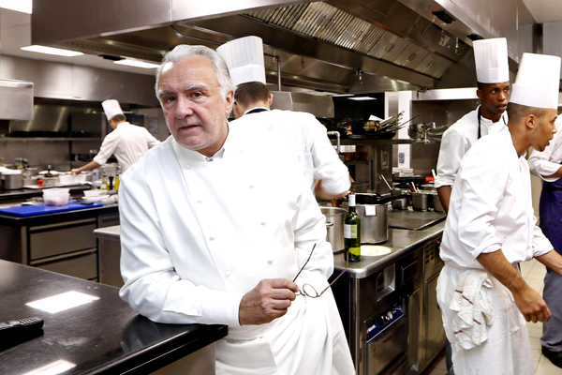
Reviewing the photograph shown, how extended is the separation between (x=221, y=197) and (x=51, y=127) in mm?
8470

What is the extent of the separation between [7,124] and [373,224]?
2.41m

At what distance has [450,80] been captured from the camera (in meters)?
6.02

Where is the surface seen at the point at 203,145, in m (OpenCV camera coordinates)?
(-0.24, -0.13, 1.48)

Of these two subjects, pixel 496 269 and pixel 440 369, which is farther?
pixel 440 369

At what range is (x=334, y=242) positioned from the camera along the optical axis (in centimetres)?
259

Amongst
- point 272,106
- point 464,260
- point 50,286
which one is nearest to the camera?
point 50,286

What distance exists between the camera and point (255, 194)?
61.1 inches

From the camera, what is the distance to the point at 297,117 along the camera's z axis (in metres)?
3.05

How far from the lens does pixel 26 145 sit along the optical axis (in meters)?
8.49

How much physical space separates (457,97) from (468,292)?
4.26 meters

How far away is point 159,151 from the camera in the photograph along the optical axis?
1562mm

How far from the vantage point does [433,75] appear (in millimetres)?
5836

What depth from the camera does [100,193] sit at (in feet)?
17.0

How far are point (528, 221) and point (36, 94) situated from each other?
7701 mm

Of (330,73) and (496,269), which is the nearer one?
(496,269)

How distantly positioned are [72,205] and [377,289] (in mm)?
3270

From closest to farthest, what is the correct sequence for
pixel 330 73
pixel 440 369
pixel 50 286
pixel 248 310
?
pixel 248 310 < pixel 50 286 < pixel 440 369 < pixel 330 73

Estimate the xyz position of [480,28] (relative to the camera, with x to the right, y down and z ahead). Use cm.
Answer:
(136, -108, 330)

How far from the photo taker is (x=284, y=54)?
14.4ft

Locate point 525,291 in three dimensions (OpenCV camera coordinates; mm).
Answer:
(973, 413, 1932)

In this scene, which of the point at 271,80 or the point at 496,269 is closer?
the point at 496,269

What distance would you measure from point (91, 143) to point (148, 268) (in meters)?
8.51
